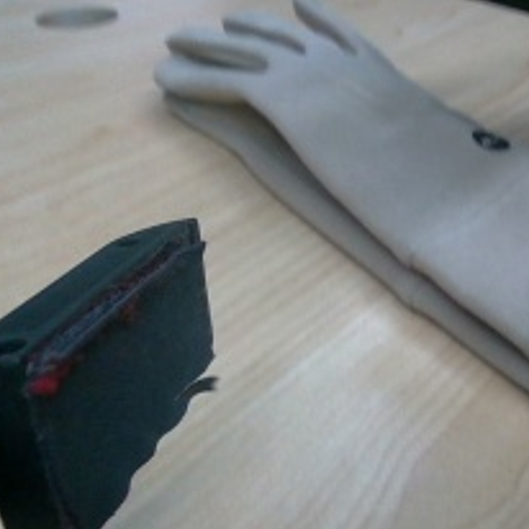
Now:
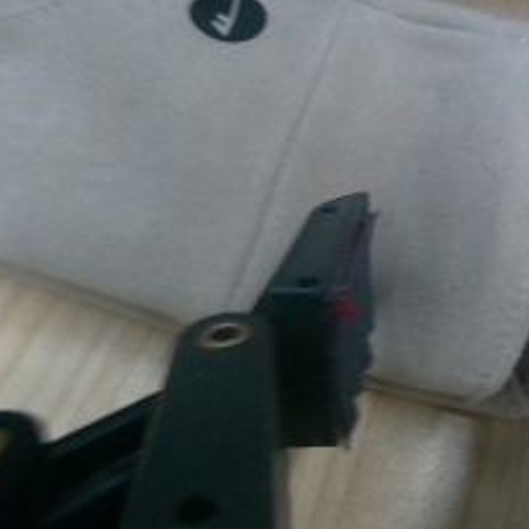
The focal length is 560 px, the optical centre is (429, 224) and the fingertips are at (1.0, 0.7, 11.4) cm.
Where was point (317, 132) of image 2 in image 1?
[515, 199]
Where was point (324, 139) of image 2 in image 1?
[517, 205]
